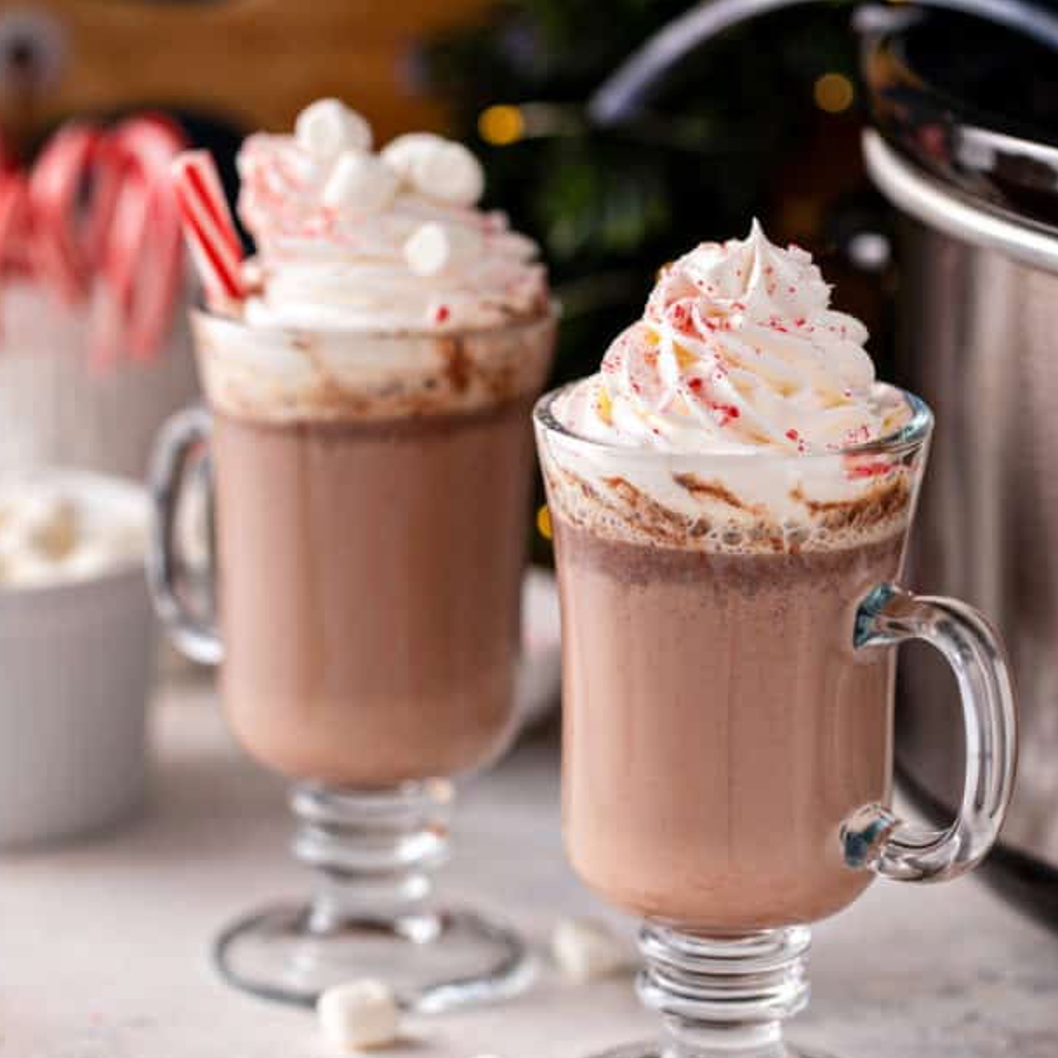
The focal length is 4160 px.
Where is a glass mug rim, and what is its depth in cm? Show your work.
Location: (749, 456)
Opposite edges: (537, 426), (928, 436)
Span in pixels = sqrt((928 - 537)^2 + (436 - 426)^2) = 391 px
True span: about 7.4 cm
Depth = focal length * true span / span in pixels = 4160 * 7.4 / 391 = 78.7 cm
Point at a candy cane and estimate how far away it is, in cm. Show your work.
Location: (141, 231)
Opposite edges: (141, 113), (145, 357)
Span in pixels = sqrt((145 - 141)^2 + (357 - 113)^2) = 244 px
True span: about 6.2 cm
Depth = focal length * true span / span in pixels = 4160 * 6.2 / 244 = 105.7 cm
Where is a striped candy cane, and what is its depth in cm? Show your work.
Location: (209, 226)
Opposite edges: (190, 148), (230, 306)
Span in pixels = sqrt((230 - 190)^2 + (306 - 148)^2) = 163 px
True span: about 3.4 cm
Depth = focal length * true span / span in pixels = 4160 * 3.4 / 163 = 86.8 cm
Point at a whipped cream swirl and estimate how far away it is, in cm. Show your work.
Location: (739, 360)
Opposite edges: (563, 396), (866, 353)
Span in pixels = sqrt((866 - 563)^2 + (396 - 353)^2) = 306 px
True span: about 5.8 cm
Depth = focal length * true span / span in pixels = 4160 * 5.8 / 306 = 78.8 cm
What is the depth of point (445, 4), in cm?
121.0
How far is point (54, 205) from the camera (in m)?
1.054
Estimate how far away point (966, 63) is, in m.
0.914
